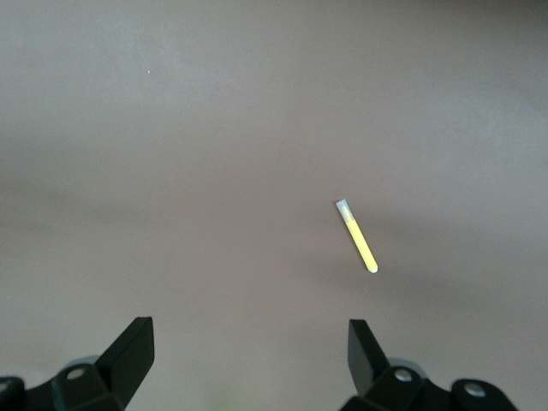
<question>Looking at this photo, what's the depth of the spot at pixel (509, 196)? Reply in plain English.</question>
<answer>It's roughly 19.8 inches from the lens.</answer>
<question>How far is the spot at pixel (116, 306) from where the picture was taken? Reply in plain English.</question>
<answer>I'd estimate 22.7 inches.</answer>
<question>What's the distance to the spot at pixel (296, 232) from the camera position? Reply in plain English.</question>
<answer>Roughly 20.9 inches.</answer>
<question>the spot at pixel (95, 228) further than 10 inches from cam
(Y/N)</question>
<answer>Y</answer>
